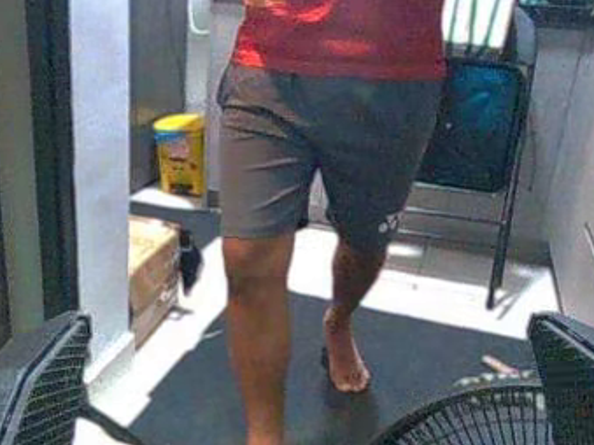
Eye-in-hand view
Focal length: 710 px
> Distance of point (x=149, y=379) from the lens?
Looks like 151.8 cm.
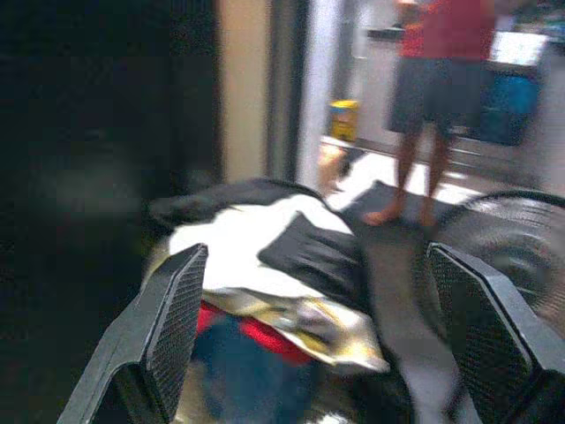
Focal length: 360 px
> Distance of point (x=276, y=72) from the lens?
Looks like 120.7 cm.
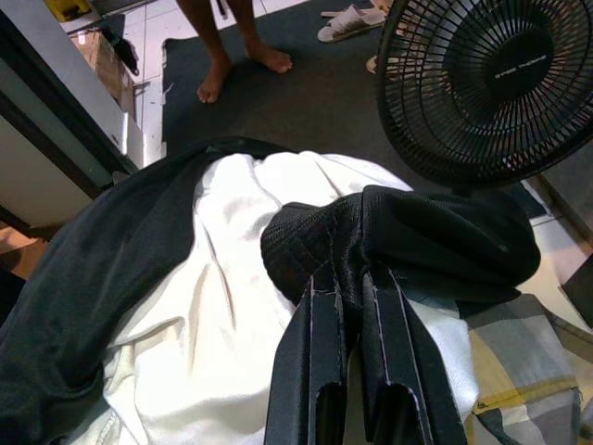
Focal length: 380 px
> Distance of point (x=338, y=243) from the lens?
Looks like 11.3 cm.
